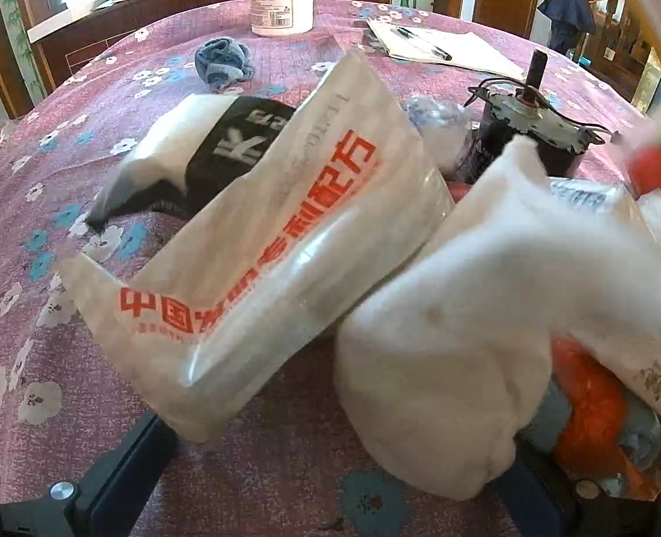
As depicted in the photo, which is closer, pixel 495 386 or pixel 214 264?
pixel 495 386

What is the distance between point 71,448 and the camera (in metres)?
0.092

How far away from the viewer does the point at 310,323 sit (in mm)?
73

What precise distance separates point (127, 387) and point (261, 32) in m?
0.474

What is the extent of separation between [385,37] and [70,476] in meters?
0.512

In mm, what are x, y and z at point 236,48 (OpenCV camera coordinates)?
(-77, -190, 254)

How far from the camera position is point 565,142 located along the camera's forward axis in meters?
0.134

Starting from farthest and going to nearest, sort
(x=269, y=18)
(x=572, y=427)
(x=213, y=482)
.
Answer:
(x=269, y=18) → (x=213, y=482) → (x=572, y=427)

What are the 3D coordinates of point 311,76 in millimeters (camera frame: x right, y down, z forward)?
(-16, -175, 290)

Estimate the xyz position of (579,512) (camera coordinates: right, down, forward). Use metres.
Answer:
(0.056, 0.051, 0.050)

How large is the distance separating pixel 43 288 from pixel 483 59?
0.505 meters

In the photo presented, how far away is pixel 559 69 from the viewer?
0.433 meters

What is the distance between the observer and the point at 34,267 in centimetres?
14.8

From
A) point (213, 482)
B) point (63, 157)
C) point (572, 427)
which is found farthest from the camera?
point (63, 157)

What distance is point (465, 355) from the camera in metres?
0.068

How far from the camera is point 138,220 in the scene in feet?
0.547

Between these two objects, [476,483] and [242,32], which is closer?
[476,483]

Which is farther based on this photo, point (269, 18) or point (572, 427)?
point (269, 18)

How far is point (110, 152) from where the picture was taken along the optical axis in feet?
0.719

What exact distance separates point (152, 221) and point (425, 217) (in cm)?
14.0

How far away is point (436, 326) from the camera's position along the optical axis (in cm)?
7.0

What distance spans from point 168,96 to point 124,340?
11.65 inches

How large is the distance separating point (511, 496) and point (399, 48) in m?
0.433
